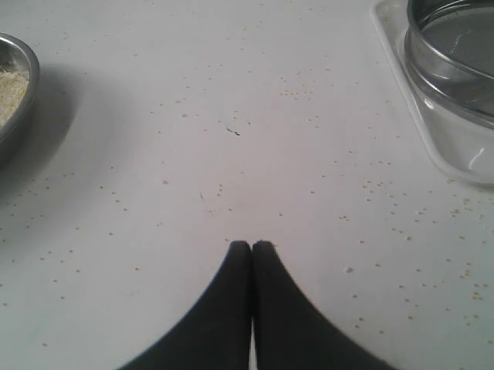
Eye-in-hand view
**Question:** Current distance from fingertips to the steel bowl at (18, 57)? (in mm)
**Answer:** 355 millimetres.

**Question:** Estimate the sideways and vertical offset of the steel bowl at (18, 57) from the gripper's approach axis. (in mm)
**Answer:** Left 218 millimetres; up 42 millimetres.

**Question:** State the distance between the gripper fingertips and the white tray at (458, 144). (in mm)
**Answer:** 248 millimetres.

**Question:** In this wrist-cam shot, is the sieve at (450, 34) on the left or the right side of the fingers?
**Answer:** Right.

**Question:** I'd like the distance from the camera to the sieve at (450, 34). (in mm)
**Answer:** 386 millimetres.

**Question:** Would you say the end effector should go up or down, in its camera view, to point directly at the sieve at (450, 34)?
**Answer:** Up.

